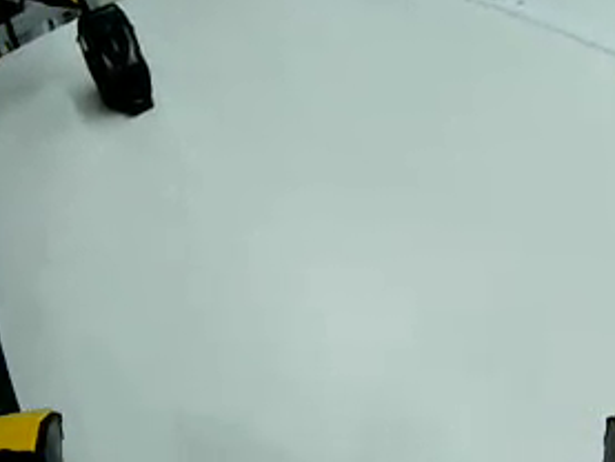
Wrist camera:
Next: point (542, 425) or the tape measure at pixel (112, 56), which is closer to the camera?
Point (542, 425), it seems.
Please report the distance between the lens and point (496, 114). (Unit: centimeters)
I'd say 32.6 cm.
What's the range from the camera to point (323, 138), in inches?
It's roughly 12.7 in from the lens.
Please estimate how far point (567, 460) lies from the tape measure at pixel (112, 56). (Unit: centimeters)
Around 42.2 cm, point to point.
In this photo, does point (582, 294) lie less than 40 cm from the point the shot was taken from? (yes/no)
Yes.
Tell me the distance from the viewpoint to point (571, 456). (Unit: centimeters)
Close to 16.2 cm.
